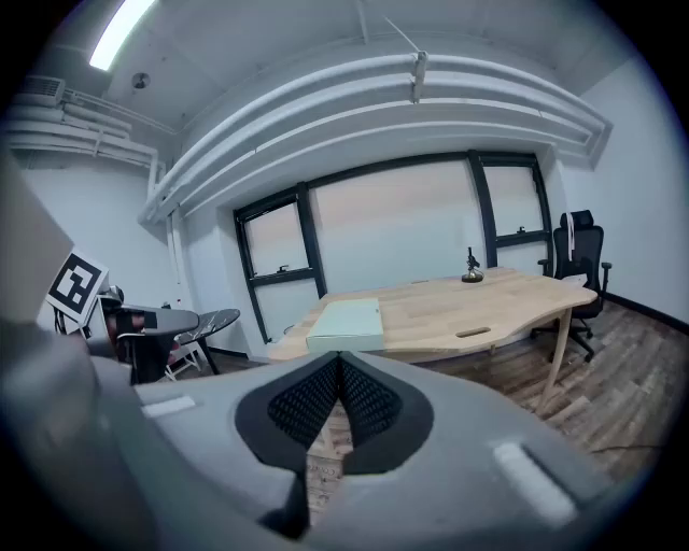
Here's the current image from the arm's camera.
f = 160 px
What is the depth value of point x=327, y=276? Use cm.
157.3 cm, roughly.
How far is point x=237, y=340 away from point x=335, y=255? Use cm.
I get 151.7 cm.
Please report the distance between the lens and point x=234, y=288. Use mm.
1565 mm.
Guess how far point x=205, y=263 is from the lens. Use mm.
1549 mm or so.
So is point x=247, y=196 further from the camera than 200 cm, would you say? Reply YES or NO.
NO.
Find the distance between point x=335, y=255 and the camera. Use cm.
That's 152.1 cm.
